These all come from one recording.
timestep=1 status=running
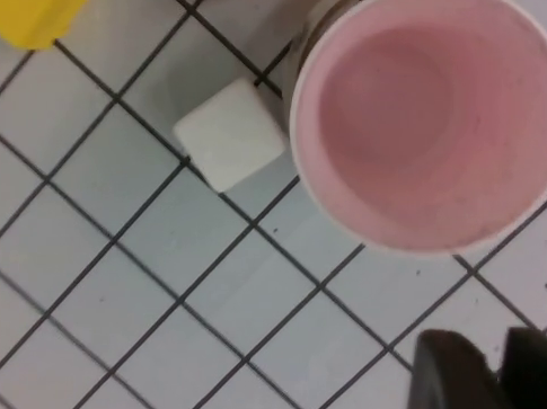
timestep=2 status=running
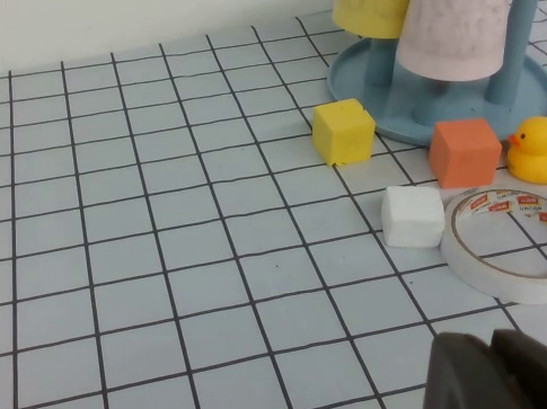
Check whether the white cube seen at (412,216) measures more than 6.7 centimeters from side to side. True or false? false
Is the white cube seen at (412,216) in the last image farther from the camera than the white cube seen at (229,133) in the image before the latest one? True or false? true
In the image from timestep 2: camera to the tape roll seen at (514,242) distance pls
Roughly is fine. about 45 centimeters
